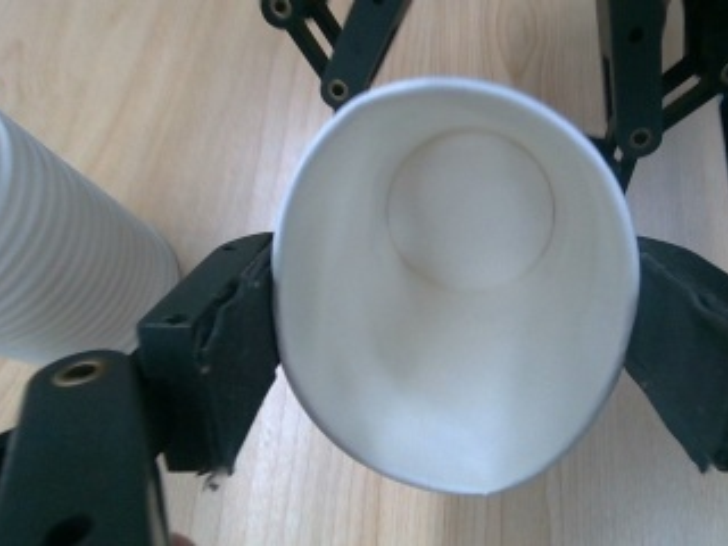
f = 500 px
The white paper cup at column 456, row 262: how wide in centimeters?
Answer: 6.7
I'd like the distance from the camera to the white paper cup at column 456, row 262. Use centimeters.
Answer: 14.2
